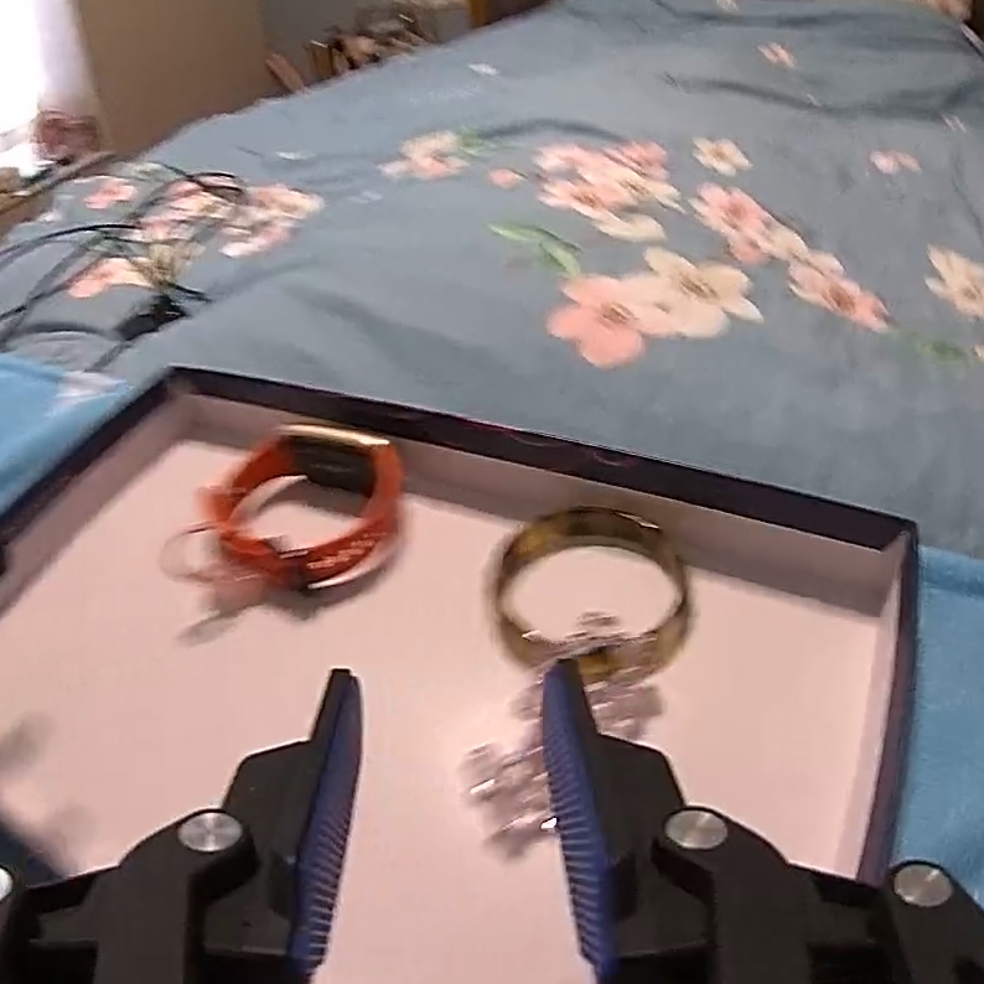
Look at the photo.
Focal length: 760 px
What does the orange watch seen at (336, 459) measure across? Answer in a sentence.
I'd say 0.067 m.
how far apart the shallow white-lined box tray seen at (88, 694) and the orange watch seen at (336, 459)
Tell me briefly.
About 0.120 m.
Between the shallow white-lined box tray seen at (88, 694) and the orange watch seen at (336, 459), which is at greater depth? Answer in a sentence.
The orange watch is deeper.
